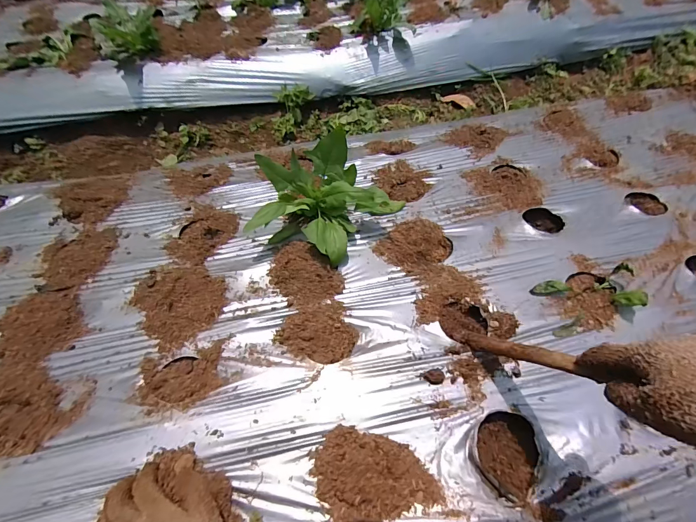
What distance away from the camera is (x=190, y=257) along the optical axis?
2.092ft

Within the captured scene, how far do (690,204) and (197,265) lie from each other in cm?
93.4

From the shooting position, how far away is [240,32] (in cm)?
134.2

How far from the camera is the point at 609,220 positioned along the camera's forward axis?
656 mm

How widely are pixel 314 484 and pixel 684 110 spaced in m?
1.18

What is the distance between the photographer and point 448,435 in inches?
17.99

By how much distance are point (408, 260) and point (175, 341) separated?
0.39m

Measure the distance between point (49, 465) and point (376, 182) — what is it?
2.236 feet

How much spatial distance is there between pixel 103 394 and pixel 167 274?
202mm

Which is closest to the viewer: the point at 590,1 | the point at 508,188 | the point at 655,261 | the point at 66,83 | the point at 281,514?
the point at 281,514

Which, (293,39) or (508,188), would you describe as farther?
(293,39)

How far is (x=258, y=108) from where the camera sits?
4.197ft

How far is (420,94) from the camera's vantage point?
1.33m

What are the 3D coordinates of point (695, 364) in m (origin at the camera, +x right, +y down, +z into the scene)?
(0.224, 0.067, 0.228)

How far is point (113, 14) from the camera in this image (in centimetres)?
126.5

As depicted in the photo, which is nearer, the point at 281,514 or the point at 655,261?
the point at 281,514

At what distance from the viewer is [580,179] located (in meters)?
0.74

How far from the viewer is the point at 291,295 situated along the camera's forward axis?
1.908ft

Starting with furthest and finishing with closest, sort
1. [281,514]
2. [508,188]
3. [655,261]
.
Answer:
1. [508,188]
2. [655,261]
3. [281,514]

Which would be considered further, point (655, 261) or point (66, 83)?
point (66, 83)

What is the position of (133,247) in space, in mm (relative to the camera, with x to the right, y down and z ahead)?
(-404, -25, 666)

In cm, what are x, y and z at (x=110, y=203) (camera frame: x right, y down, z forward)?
(-49.5, -12.0, 73.8)

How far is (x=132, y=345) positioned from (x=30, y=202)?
0.48 metres
